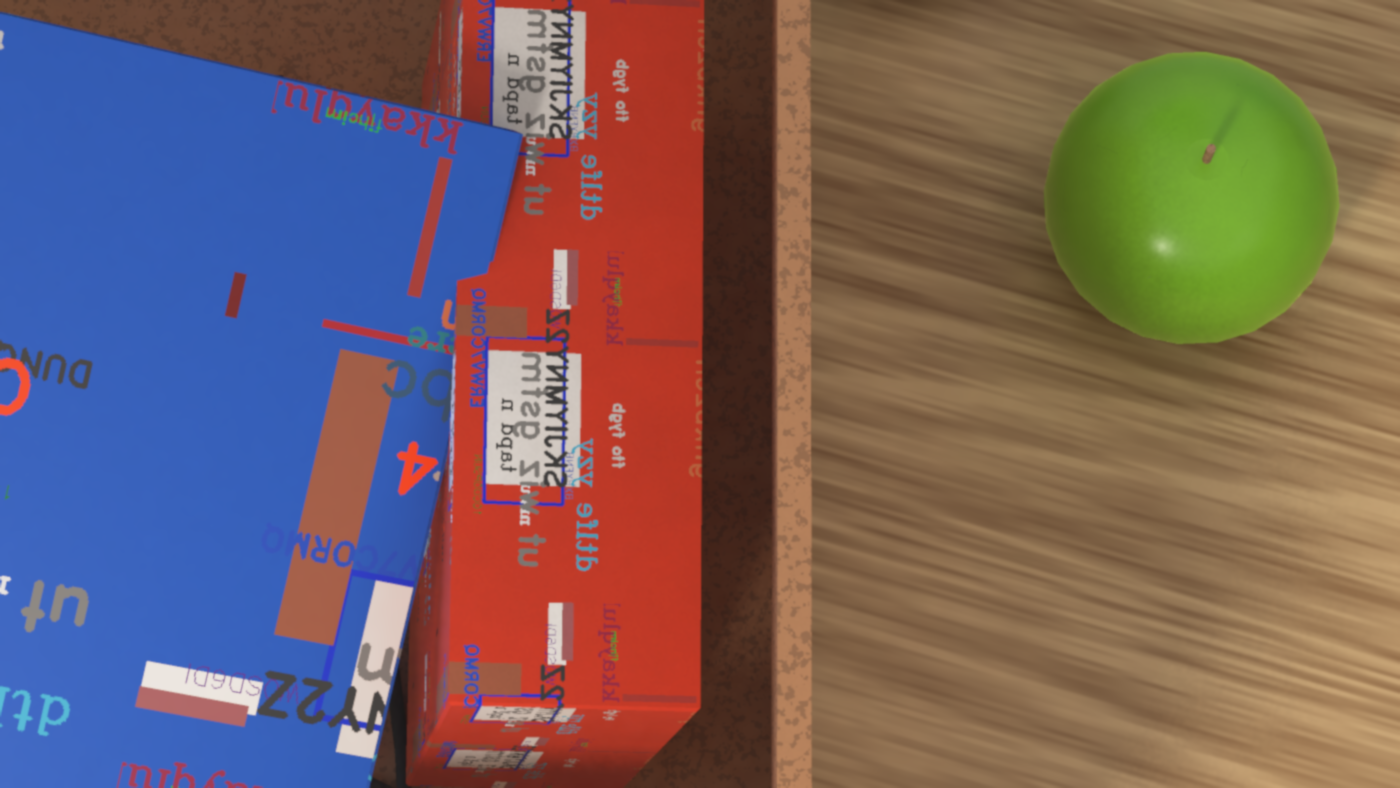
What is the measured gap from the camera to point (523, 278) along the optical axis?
0.915m

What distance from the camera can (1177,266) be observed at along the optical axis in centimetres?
101.4

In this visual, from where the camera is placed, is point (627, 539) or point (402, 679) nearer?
point (627, 539)

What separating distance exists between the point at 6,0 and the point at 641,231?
0.273 meters

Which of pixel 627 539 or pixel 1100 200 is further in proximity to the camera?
pixel 1100 200

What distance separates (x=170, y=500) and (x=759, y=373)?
8.87 inches

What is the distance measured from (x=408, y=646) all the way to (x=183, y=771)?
0.150 metres

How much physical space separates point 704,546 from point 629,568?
6.33 inches

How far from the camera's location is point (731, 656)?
1055mm

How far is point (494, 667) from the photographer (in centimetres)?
89.2

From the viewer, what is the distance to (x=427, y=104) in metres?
1.056

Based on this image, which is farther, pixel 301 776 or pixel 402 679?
pixel 402 679

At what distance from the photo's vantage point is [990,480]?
106.9cm

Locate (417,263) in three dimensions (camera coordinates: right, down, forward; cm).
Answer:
(-6.9, -3.2, 91.0)

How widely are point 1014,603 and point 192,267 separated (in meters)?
0.281

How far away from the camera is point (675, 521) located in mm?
907

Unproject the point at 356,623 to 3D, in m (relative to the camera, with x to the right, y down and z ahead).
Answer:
(-0.084, 0.056, 0.920)

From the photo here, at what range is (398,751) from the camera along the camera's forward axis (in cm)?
104.6

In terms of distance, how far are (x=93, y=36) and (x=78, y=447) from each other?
3.87 inches

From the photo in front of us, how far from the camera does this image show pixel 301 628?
3.008ft

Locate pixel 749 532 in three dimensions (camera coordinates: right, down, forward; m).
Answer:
(0.014, 0.039, 1.063)
